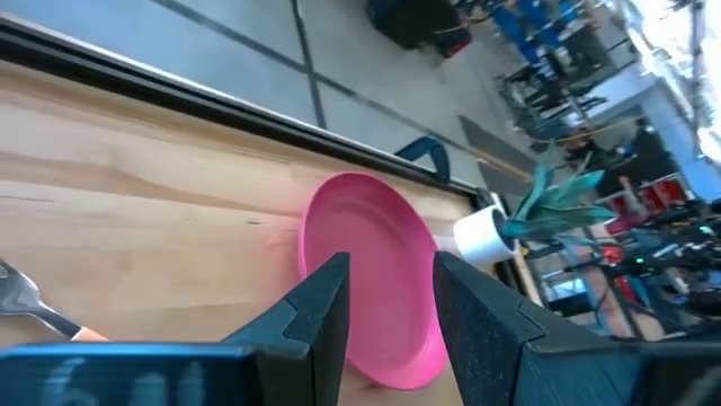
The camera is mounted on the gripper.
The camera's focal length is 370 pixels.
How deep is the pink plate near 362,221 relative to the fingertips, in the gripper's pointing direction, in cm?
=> 33.6 cm
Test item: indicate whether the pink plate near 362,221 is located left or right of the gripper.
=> left
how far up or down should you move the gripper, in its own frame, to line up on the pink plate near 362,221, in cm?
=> down: 12.2 cm
